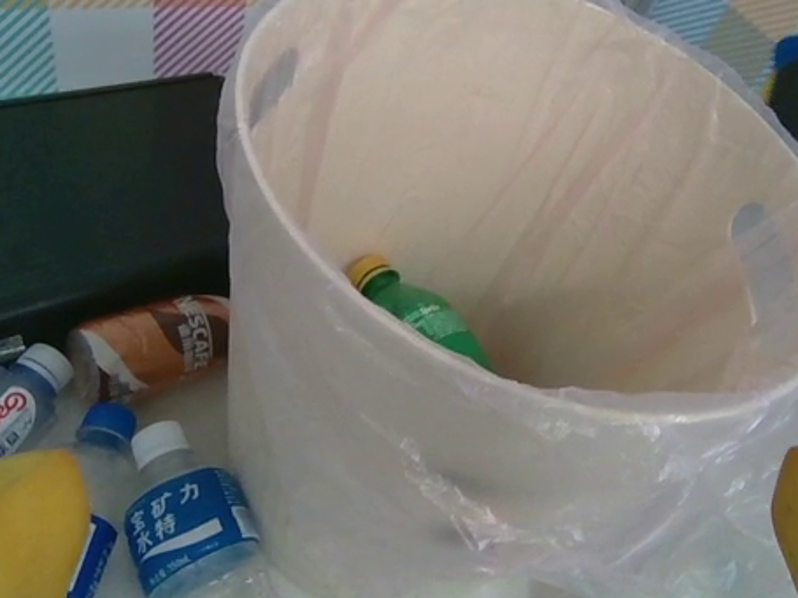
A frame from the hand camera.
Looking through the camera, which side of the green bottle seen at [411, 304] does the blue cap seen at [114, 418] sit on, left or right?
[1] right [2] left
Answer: [2]
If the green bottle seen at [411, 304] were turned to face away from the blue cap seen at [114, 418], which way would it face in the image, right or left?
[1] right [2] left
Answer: [1]
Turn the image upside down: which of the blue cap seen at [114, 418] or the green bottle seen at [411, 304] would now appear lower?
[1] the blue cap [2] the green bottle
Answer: [2]
